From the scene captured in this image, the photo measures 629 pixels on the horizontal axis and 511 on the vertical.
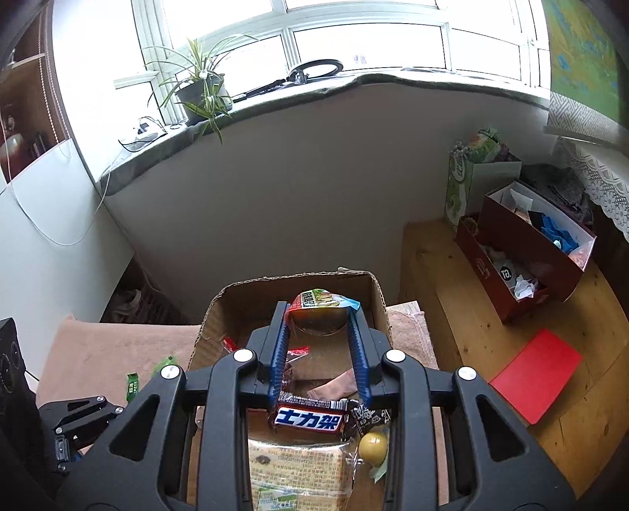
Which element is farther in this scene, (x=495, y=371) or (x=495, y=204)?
(x=495, y=204)

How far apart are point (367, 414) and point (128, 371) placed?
33.2 centimetres

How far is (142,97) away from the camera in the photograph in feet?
2.69

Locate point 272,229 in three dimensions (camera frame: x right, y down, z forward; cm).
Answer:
(-12.9, -5.7, 70.9)

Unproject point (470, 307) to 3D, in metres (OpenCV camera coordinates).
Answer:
(0.362, 0.138, 0.473)

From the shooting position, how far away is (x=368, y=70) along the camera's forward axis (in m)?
0.98

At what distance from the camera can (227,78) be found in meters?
1.01

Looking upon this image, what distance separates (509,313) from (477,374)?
1.632ft

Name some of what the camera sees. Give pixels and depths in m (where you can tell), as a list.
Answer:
- red card (537, 374)
- wrapped cake (298, 472)
- wooden table (452, 307): 0.490 m
- colourful snack packet (320, 301): 0.111 m
- potted plant (200, 94)
- yellow ball candy (373, 448): 0.130 m

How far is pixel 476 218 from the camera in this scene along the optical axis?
0.56m

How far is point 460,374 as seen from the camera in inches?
2.49

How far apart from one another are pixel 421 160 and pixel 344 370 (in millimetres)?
579

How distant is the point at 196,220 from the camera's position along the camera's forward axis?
67.0cm

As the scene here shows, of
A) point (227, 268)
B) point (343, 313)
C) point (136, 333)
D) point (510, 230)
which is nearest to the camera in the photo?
point (343, 313)

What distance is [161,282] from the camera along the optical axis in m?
0.85

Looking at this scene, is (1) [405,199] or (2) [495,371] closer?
(2) [495,371]

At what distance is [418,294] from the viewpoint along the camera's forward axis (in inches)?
26.55

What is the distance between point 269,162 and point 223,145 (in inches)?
4.97
